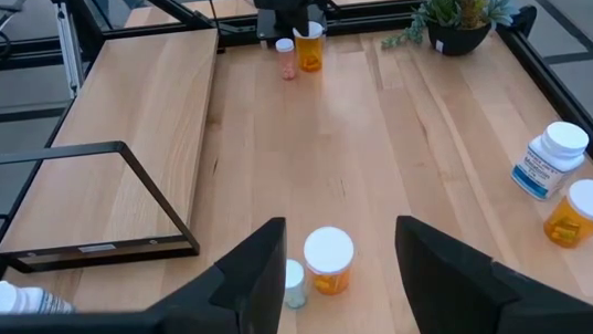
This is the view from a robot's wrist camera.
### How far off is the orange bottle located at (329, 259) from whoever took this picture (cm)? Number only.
31.6

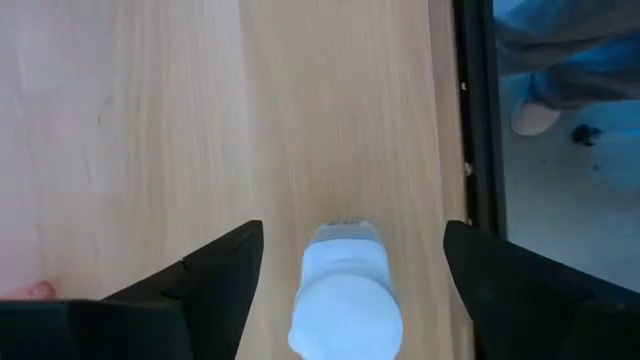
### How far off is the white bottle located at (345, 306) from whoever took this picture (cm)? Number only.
11.4

